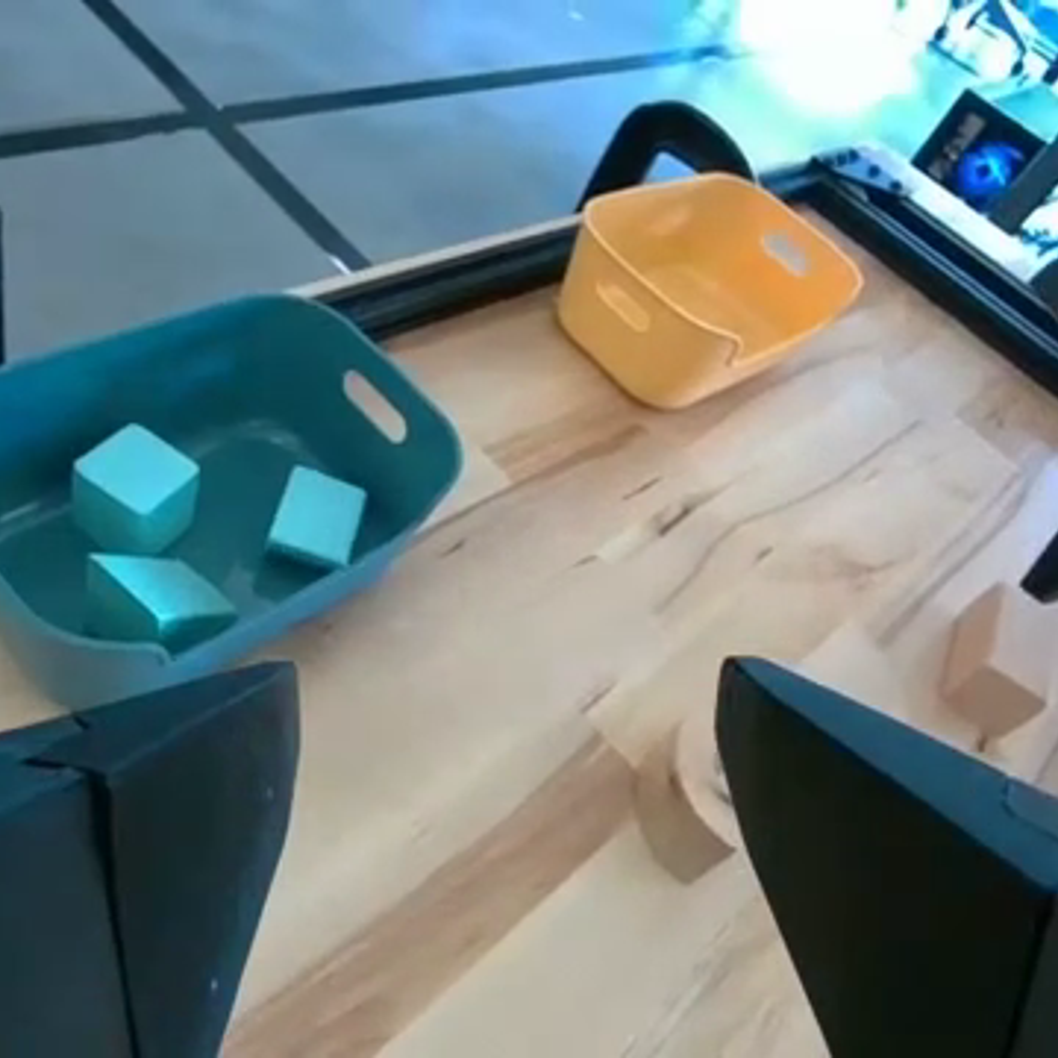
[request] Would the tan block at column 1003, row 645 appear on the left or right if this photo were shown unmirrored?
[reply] right
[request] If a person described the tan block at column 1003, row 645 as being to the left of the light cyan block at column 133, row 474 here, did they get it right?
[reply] no
